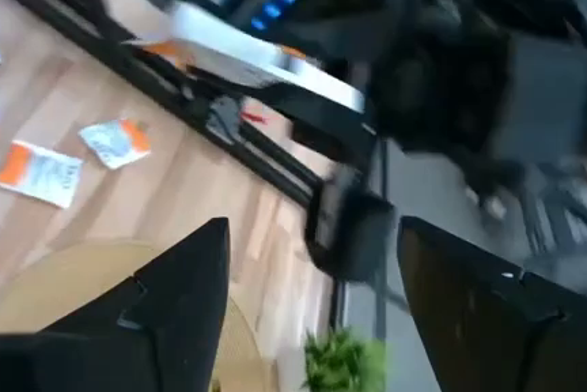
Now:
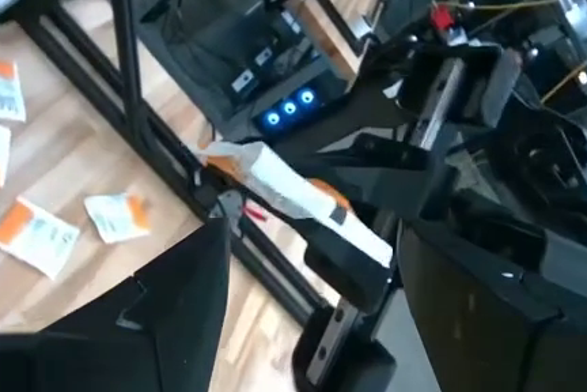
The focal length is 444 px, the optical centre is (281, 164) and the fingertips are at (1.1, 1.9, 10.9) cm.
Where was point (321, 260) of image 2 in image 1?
[305, 131]
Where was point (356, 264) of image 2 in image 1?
[334, 120]
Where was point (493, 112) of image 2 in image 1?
out of view
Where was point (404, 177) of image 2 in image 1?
[362, 22]
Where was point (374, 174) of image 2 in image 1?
[329, 26]
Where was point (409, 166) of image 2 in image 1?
[365, 9]
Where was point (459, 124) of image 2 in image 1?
out of view
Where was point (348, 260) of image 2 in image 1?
[326, 119]
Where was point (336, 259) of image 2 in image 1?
[316, 123]
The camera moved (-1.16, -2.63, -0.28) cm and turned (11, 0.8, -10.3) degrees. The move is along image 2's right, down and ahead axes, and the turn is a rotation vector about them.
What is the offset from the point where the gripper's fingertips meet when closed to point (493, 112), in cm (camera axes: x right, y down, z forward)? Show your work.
Match in image 1: out of view, so can't triangulate
Estimated depth ≈ 19.2 cm
Right of the camera = (x − centre x) × depth ÷ focal length = (493 − 281) × 19.2 ÷ 444 = 9.2 cm
Down from the camera = (y − centre y) × depth ÷ focal length = (112 − 164) × 19.2 ÷ 444 = -2.2 cm
Offset = (right, down, depth) − fingertips = (9.2, -2.2, 19.2) − (1.1, 1.9, 10.9) = (8.1, -4.1, 8.3) cm
Between the fingers? no
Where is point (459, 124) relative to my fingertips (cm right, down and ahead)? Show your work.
Match in image 1: out of view, so can't triangulate
Estimated depth ≈ 20.6 cm
Right of the camera = (x − centre x) × depth ÷ focal length = (459 − 281) × 20.6 ÷ 444 = 8.3 cm
Down from the camera = (y − centre y) × depth ÷ focal length = (124 − 164) × 20.6 ÷ 444 = -1.9 cm
Offset = (right, down, depth) − fingertips = (8.3, -1.9, 20.6) − (1.1, 1.9, 10.9) = (7.2, -3.8, 9.7) cm
Between the fingers? no
